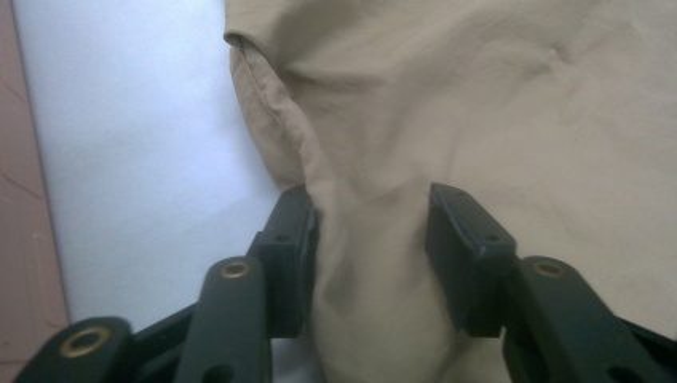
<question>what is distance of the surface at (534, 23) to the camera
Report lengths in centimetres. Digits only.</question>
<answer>13.4</answer>
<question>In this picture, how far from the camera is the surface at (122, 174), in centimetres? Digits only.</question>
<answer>11.9</answer>
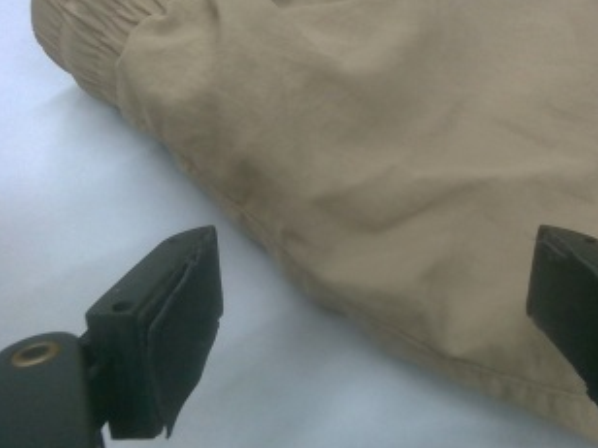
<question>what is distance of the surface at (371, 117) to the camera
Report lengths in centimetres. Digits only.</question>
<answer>14.6</answer>
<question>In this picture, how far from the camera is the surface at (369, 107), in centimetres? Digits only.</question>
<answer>14.7</answer>
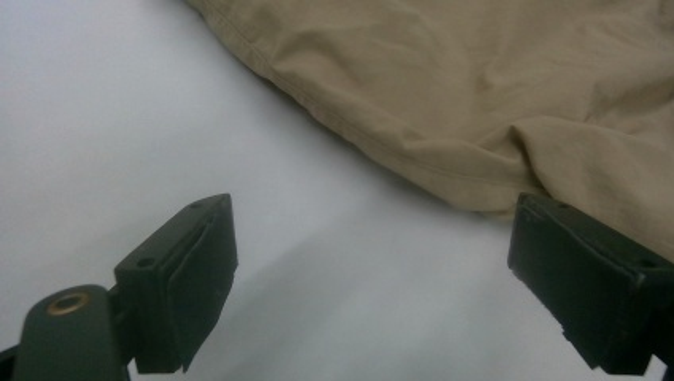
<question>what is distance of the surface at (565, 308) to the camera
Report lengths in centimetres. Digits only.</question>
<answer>7.6</answer>
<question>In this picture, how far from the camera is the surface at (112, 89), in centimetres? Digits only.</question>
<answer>16.3</answer>
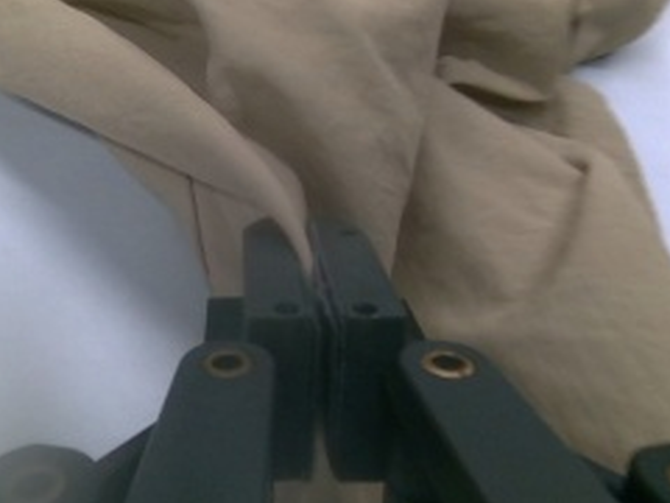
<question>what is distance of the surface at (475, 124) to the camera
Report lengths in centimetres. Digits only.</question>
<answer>19.1</answer>
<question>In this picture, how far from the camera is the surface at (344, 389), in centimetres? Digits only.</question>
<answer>7.9</answer>
